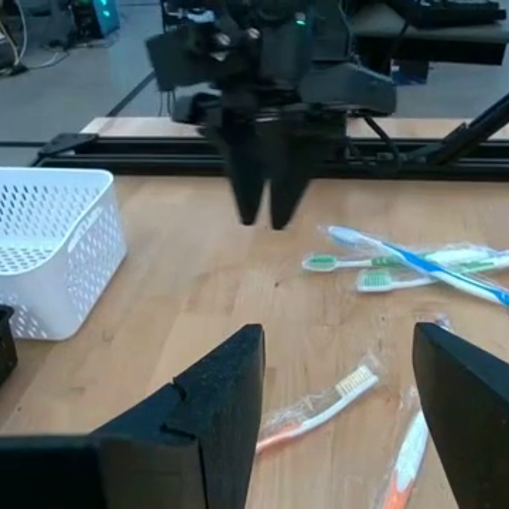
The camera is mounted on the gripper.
the toothbrush at <344, 235> depth along approach from the gripper tips (meters): 0.348
the toothbrush at <344, 235> left/right of gripper: right
